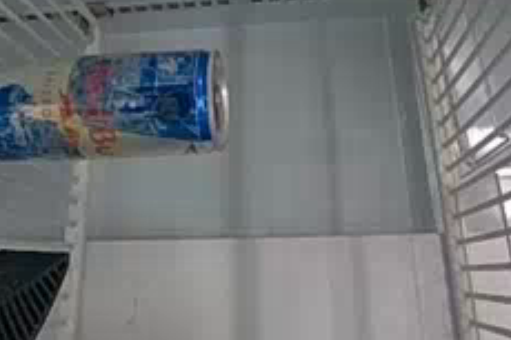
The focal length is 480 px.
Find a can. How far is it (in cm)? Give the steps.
Position in the image: (118, 105)
Endpoints: (86, 56), (91, 158)
Size in pixels = √((91 - 86)² + (158 - 56)²) = 102 px
Real size ≈ 5.1 cm
Distance = focal length · real size / size in pixels = 480 · 5.1 / 102 = 24.0 cm
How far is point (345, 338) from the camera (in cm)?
32.7
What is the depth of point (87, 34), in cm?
41.5
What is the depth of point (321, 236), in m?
0.352
